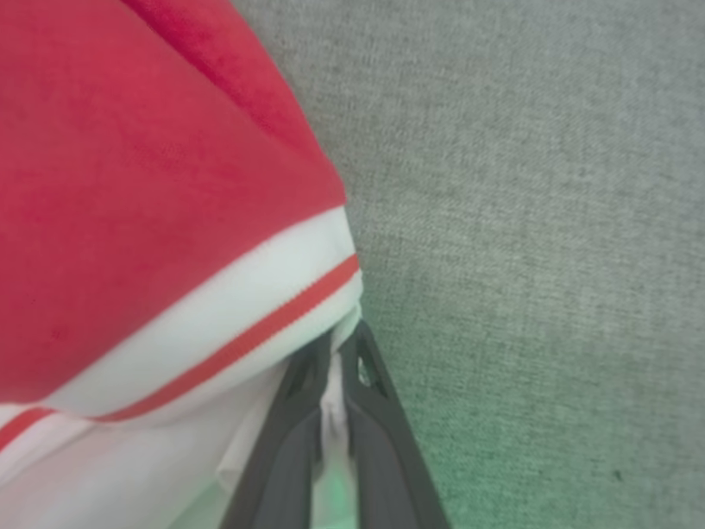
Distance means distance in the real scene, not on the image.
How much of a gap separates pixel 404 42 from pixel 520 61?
0.114 feet

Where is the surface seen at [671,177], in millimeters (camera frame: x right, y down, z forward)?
(93, -26, 128)

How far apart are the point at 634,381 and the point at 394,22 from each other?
0.120 m

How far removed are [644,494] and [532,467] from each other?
0.109 feet

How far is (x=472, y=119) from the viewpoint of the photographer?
121mm

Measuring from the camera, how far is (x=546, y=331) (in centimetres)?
11.8

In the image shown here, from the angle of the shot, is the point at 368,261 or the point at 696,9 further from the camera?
the point at 696,9

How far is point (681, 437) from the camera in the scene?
121 millimetres

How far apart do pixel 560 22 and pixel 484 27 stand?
0.025m

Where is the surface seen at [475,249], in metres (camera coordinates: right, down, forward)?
(0.033, -0.004, 0.117)

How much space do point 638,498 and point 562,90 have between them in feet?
0.379

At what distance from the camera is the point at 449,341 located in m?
0.114

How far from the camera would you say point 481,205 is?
0.389 ft

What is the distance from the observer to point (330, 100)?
0.382 ft

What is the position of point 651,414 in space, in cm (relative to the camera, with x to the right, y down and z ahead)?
(8.1, 4.1, 12.0)

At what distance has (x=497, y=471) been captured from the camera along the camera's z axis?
113 millimetres

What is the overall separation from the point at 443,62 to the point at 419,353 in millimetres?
82

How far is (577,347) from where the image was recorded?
0.388ft

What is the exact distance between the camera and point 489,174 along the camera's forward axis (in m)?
0.120
